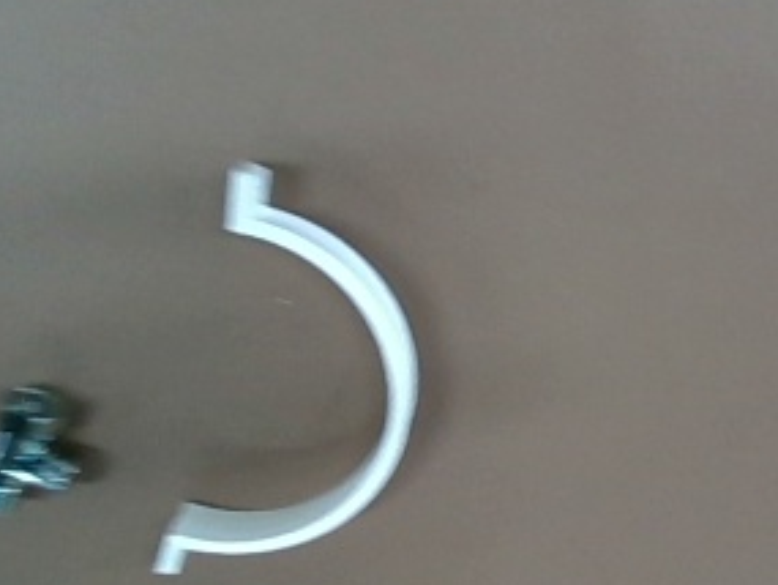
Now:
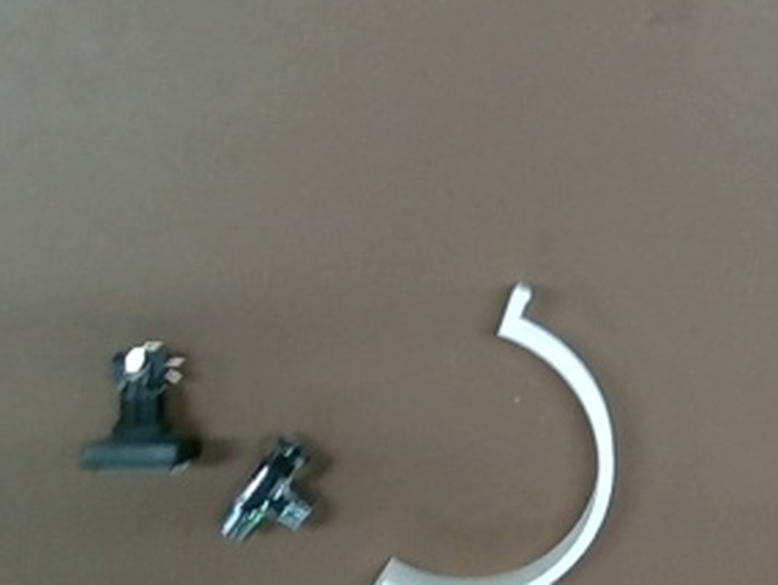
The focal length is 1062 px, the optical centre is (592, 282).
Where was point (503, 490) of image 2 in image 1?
[292, 407]
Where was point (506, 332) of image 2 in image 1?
[241, 228]
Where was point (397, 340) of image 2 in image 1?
[121, 255]
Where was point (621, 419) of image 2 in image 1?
[410, 302]
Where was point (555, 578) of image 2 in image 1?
[373, 493]
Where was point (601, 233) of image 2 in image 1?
[336, 84]
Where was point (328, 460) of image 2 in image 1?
[82, 407]
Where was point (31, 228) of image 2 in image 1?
out of view
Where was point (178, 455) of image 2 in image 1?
out of view
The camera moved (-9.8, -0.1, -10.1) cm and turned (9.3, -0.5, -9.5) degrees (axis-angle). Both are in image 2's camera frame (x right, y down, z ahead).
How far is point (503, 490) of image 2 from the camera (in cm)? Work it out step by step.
Match in image 1: (292, 407)
Lens distortion: small
With the camera's turn undone = (292, 407) rotated by (-9.3, 0.5, 9.5) degrees = (262, 533)
Parallax in x = 262 - 503 = -241 px
Pixels from centre = 262 - 592 = -330 px
Depth = (focal length · move right - pixels from centre · move ahead) / parallax = (1062 · (-9.8) - (-330) · (-10.1)) / (-241) = (-10407.6 - 3333) / (-241) = -13740.6 / (-241) = 57.0 cm
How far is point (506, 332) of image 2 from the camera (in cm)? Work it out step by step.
Match in image 1: (241, 228)
Lens distortion: small
With the camera's turn undone = (241, 228) rotated by (-9.3, 0.5, 9.5) degrees = (250, 343)
Parallax in x = 250 - 506 = -256 px
Pixels from centre = 250 - 592 = -342 px
Depth = (focal length · move right - pixels from centre · move ahead) / parallax = (1062 · (-9.8) - (-342) · (-10.1)) / (-256) = (-10407.6 - 3454.2) / (-256) = -13861.8 / (-256) = 54.1 cm
